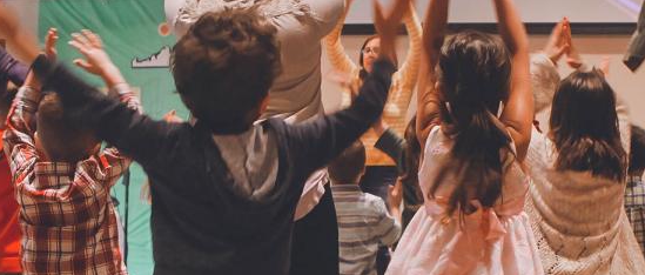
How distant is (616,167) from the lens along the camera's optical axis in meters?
3.43

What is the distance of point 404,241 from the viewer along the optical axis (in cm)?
295

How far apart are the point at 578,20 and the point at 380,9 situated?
15.9 ft

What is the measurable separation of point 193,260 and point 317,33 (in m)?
0.68

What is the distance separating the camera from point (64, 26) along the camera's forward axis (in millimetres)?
8182

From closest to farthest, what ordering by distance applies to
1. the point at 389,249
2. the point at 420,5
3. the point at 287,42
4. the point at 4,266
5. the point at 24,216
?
1. the point at 287,42
2. the point at 24,216
3. the point at 4,266
4. the point at 389,249
5. the point at 420,5

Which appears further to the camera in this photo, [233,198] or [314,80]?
[314,80]

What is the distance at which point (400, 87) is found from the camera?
570 centimetres

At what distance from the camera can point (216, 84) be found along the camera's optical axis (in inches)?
86.5

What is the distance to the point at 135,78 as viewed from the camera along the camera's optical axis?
796 centimetres

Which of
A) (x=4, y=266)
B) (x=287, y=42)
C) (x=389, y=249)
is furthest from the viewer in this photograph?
(x=389, y=249)

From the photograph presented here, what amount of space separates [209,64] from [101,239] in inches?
46.6

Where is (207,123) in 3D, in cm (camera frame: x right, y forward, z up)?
(-21, 225, 2)

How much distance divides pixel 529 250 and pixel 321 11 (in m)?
0.76

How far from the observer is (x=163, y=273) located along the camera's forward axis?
2250 millimetres

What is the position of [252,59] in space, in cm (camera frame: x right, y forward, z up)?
(-13, 222, 14)

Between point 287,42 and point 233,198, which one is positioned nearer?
point 233,198

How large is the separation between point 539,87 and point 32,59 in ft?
7.09

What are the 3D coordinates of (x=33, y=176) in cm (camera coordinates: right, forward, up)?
(-73, 318, -10)

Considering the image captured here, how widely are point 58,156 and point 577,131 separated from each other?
1409mm

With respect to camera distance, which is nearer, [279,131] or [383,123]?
[279,131]

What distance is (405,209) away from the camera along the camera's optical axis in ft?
15.7

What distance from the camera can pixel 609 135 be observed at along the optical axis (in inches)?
134
